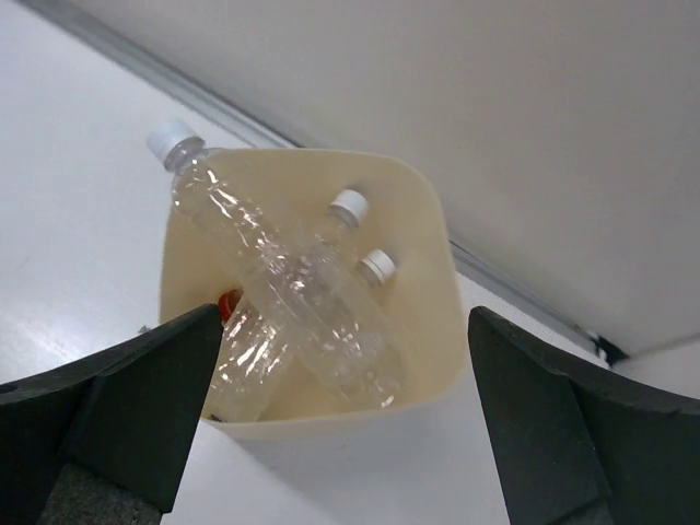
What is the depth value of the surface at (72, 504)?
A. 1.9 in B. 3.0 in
B.
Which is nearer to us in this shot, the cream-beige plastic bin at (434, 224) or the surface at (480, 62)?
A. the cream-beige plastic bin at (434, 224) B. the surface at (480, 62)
A.
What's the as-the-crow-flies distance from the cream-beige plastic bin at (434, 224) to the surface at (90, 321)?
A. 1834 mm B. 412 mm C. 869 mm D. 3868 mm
B.
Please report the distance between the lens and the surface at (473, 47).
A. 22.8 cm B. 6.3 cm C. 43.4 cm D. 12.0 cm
C.
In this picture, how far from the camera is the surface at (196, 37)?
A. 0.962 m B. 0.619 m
B.
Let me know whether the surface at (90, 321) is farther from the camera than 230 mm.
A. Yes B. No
A.
